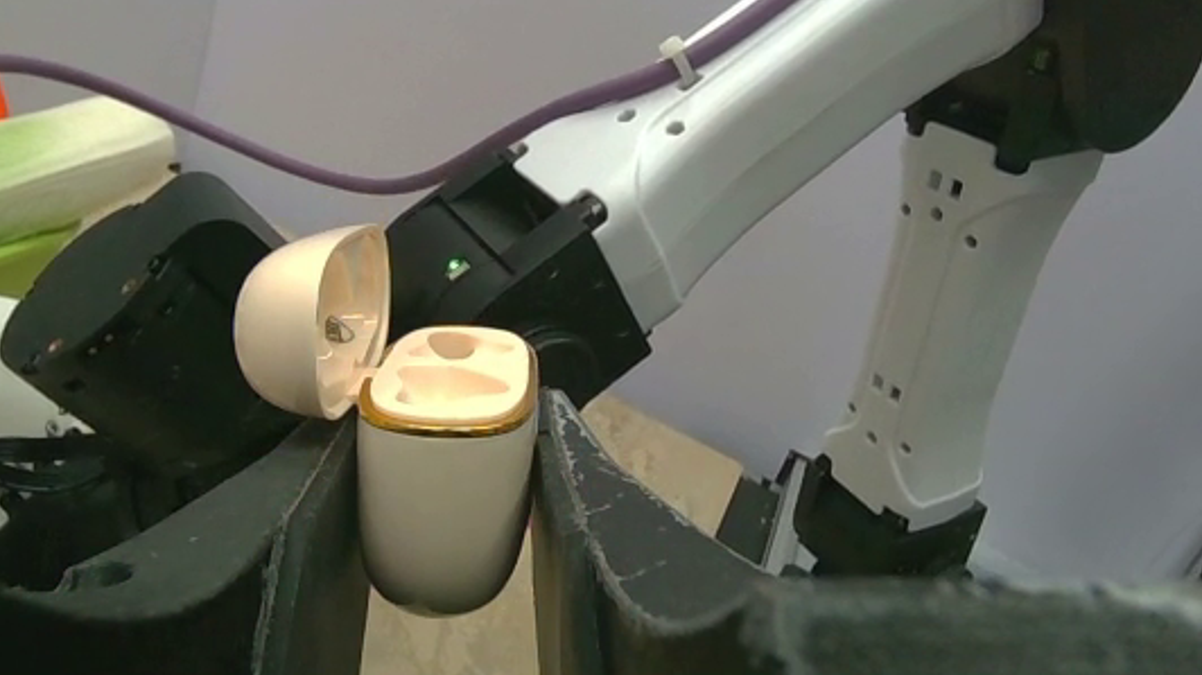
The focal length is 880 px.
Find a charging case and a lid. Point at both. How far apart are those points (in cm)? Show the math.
Charging case: at (446, 398), depth ~ 11.1 cm
Lid: at (310, 326), depth ~ 10.4 cm
Gap in the image plane ~ 1.8 cm
Depth gap = 11.1 - 10.4 = 0.7 cm
Total distance = sqrt(gap in the image plane**2 + depth gap**2) = sqrt(1.8**2 + 0.7**2) = 1.9 cm
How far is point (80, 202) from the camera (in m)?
0.56
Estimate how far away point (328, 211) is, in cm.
93.7
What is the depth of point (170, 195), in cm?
22.0
